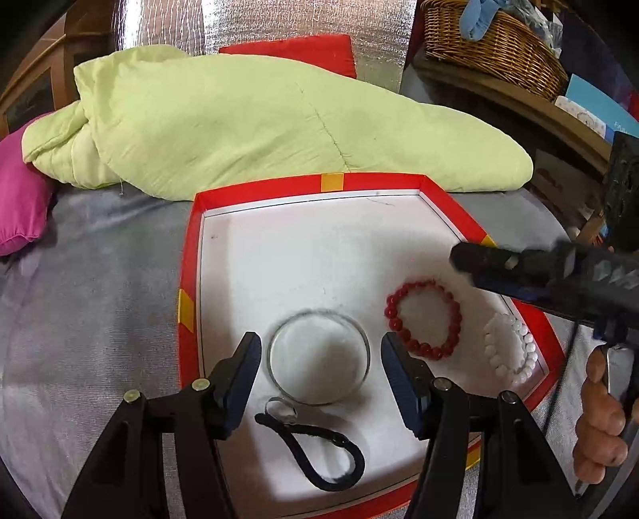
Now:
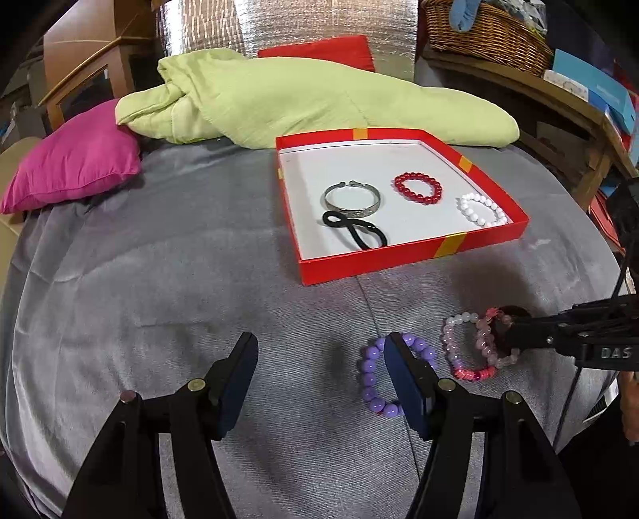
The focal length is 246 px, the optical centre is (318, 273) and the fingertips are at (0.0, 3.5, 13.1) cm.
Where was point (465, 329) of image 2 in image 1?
out of view
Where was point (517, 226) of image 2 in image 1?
[552, 376]
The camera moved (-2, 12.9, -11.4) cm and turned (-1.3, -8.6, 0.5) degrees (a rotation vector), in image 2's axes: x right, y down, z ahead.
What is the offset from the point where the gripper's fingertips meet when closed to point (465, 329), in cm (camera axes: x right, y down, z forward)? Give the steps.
In image 1: out of view, so can't triangulate
Depth ≈ 16.4 cm
Right of the camera ≈ 11.5 cm
Down from the camera ≈ 4.3 cm
Offset = (right, down, depth) − fingertips = (11.5, 4.3, 16.4) − (0.0, 3.5, 13.1) = (11.5, 0.8, 3.3) cm
If I closed now, would that point be between the fingertips? no
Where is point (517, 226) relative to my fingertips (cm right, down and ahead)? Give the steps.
In image 1: (552, 376)
Lens distortion: too large to triangulate
Depth ≈ 20.2 cm
Right of the camera ≈ 22.1 cm
Down from the camera ≈ -5.3 cm
Offset = (right, down, depth) − fingertips = (22.1, -5.3, 20.2) − (0.0, 3.5, 13.1) = (22.1, -8.8, 7.1) cm
If I closed now, would that point be between the fingertips? no
